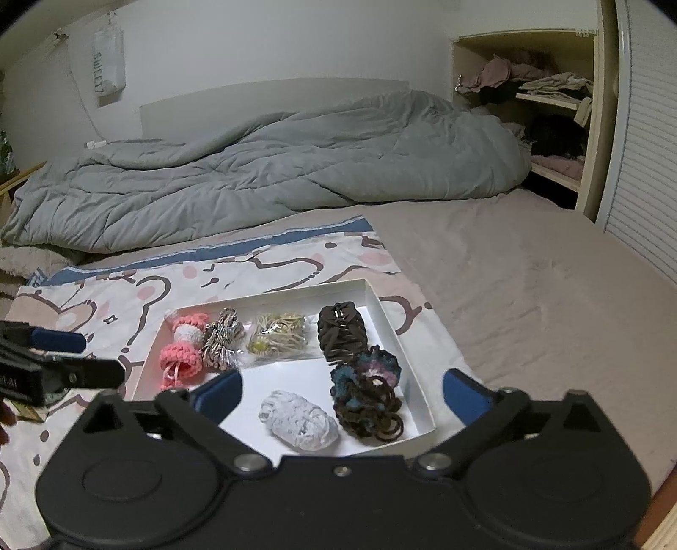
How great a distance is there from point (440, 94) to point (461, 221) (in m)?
0.91

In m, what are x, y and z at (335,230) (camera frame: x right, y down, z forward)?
(-0.023, -0.148, 0.730)

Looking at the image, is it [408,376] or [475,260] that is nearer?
[408,376]

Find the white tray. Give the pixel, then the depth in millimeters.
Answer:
(417, 395), 300 millimeters

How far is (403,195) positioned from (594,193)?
62.0cm

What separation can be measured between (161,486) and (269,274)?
557 mm

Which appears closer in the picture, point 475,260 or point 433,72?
point 475,260

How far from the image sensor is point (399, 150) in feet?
3.12

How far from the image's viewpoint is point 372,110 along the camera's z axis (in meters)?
1.03

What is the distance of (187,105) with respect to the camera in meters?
1.01

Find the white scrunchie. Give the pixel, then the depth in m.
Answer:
(300,418), 0.283 m

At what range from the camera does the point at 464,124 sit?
96.1 cm

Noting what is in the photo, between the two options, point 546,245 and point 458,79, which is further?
point 458,79

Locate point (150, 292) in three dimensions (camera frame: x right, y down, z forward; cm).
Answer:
(-38.7, -0.2, 54.0)

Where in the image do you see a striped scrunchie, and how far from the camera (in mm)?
(222,338), 398 mm

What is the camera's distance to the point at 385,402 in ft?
0.96

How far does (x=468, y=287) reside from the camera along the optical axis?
21.30 inches

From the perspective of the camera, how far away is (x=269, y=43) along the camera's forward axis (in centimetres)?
95.5

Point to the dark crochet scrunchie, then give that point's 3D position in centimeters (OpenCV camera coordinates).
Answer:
[368,395], at (2.2, 9.9, 29.5)

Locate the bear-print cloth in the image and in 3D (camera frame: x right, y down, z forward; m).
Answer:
(126, 291), at (-0.457, -0.004, 0.542)

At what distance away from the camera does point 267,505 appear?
0.04 metres

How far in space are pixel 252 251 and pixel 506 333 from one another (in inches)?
20.36

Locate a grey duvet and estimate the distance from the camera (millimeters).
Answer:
[271, 178], 818 millimeters
